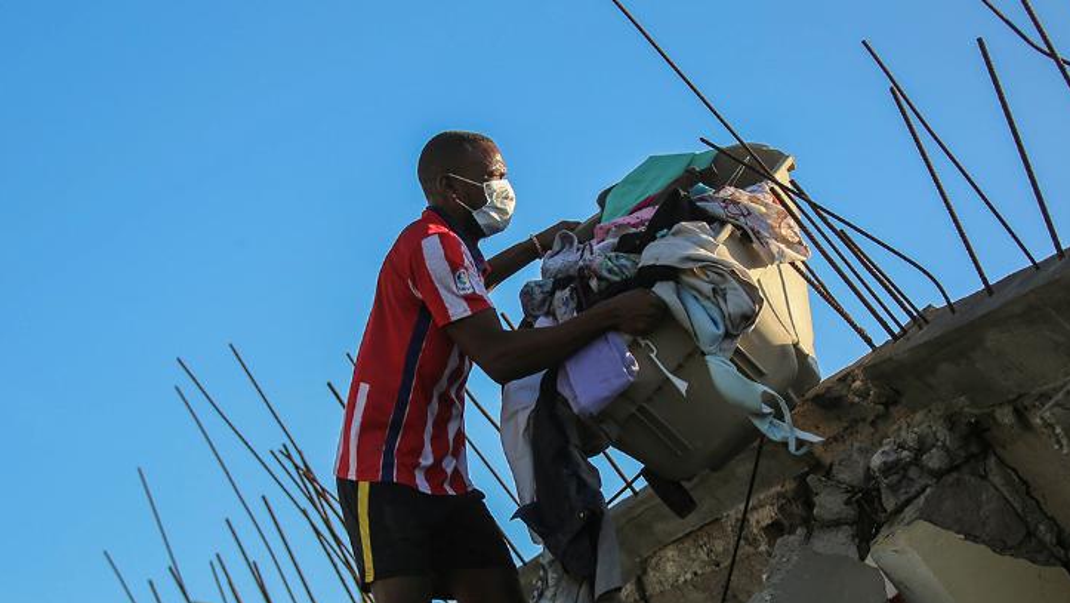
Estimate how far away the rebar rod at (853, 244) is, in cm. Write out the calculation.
Edges: (856, 226), (924, 324)
Actual size ≈ 27.6 cm
Size in the image = √((924 - 856)² + (324 - 226)²) = 119 px
Focal length ≈ 1680 px
Depth = focal length × actual size / size in the image = 1680 × 27.6 / 119 = 389.6 cm
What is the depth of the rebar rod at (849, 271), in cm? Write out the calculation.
Edges: (785, 187), (918, 325)
Actual size ≈ 45.4 cm
Size in the image = √((918 - 785)² + (325 - 187)²) = 192 px
Depth = focal length × actual size / size in the image = 1680 × 45.4 / 192 = 397.2 cm
